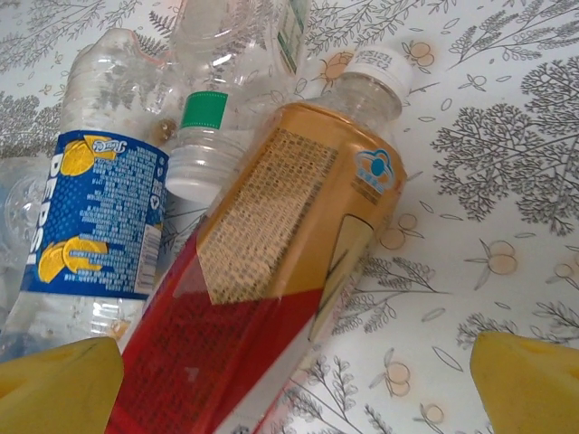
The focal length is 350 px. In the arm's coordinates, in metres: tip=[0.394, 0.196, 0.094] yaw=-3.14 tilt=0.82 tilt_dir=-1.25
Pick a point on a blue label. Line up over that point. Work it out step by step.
Blue label: at (99, 217)
Going straight down, the gripper lands at: (347, 344)
Offset right in the picture ≈ -0.098 m
Offset up in the picture ≈ 0.055 m
Picture right, in the arm's axes = (cos(yaw), sin(yaw)) = (cos(-3.14), sin(-3.14)) = (-1.000, -0.002)
Picture up, in the arm's axes = (-sin(yaw), cos(yaw)) = (0.002, -1.000)
Move = offset right * picture right + offset up * picture up = -0.098 * (-1.000, -0.002) + 0.055 * (0.002, -1.000) = (0.098, -0.055) m
Goal = tip + move = (0.394, 0.196) + (0.098, -0.055) = (0.492, 0.141) m
Distance to move = sqrt(0.098^2 + (-0.055)^2) = 0.112 m
Lined up before moving (within 0.02 m)? 0.112 >= 0.02, so no
